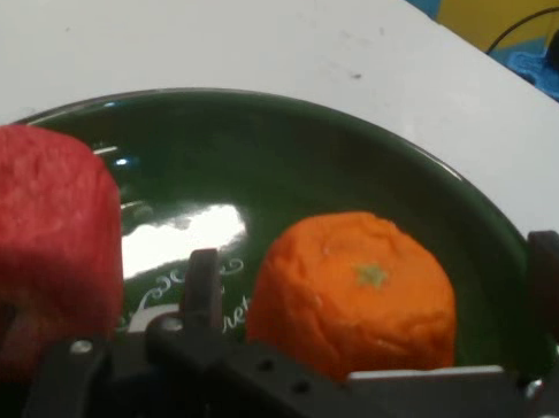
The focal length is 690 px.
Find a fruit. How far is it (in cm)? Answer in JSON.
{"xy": [354, 291], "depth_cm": 19.3}
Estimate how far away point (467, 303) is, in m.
0.24
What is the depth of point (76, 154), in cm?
21.6
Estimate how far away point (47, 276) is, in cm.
19.0
